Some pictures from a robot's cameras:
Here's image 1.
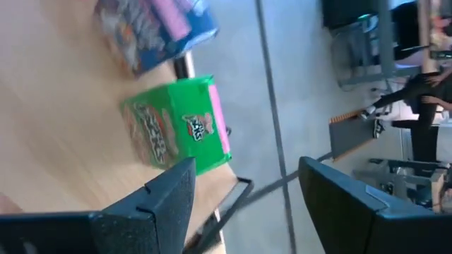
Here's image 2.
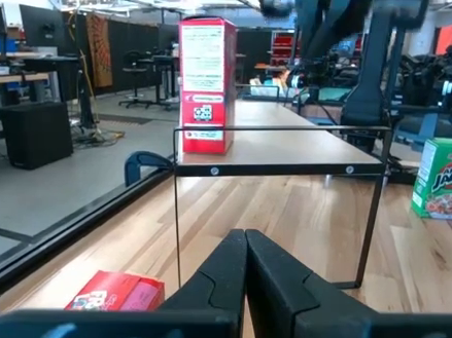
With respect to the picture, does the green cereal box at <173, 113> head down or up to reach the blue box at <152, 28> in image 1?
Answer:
up
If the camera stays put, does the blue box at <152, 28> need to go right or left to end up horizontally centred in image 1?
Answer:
right
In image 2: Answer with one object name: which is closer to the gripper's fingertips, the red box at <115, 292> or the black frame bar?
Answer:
the red box
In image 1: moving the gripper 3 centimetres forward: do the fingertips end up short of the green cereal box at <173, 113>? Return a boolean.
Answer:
true
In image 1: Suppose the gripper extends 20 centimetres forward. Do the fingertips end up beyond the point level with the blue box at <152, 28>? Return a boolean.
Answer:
true
